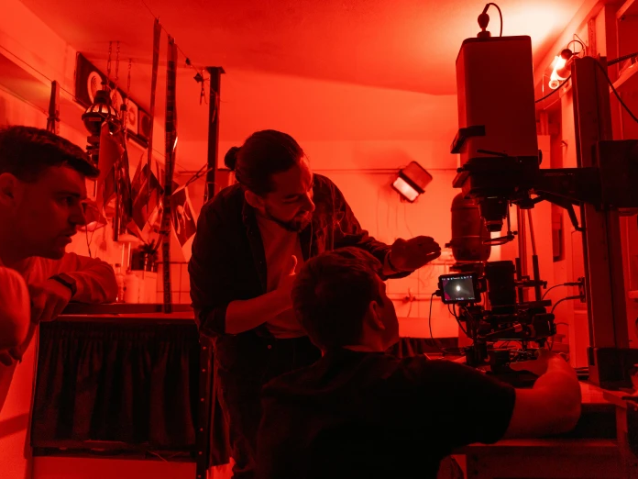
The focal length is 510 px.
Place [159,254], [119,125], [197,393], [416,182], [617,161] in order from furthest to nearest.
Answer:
[416,182] → [159,254] → [119,125] → [197,393] → [617,161]

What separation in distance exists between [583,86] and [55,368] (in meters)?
2.24

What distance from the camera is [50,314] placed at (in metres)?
1.03

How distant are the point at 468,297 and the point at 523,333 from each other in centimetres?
28

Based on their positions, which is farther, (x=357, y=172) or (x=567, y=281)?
(x=357, y=172)

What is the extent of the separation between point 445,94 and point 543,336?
287 centimetres

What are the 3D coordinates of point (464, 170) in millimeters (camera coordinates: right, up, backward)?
(337, 160, -1172)

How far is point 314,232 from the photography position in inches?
53.1

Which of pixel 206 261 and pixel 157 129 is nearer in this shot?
pixel 206 261

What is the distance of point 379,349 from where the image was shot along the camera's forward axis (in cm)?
86

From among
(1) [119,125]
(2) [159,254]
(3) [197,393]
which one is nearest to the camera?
(3) [197,393]

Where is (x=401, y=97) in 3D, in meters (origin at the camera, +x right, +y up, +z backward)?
(0.61, 1.04, -3.74)

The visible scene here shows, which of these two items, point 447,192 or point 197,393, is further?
point 447,192

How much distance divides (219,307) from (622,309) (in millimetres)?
938

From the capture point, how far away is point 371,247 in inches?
55.8

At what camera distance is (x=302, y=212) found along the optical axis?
1.28 meters

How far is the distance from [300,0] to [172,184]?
1.11 meters

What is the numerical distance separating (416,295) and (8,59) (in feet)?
11.2

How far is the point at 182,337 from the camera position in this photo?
220cm

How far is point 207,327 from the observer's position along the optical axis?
1271mm

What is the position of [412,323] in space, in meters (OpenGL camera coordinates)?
(0.60, -0.54, -3.26)

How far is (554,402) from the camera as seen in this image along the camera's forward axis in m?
0.80

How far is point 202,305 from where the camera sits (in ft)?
4.32
